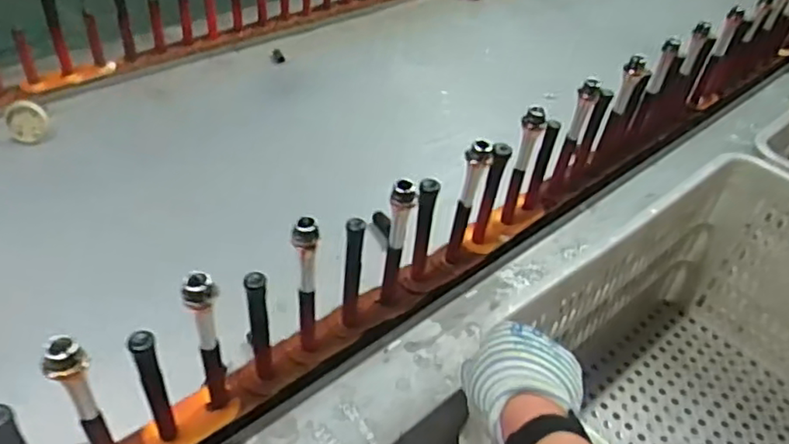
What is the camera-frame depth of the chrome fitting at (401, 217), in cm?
60.6
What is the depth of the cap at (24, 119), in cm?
90.5
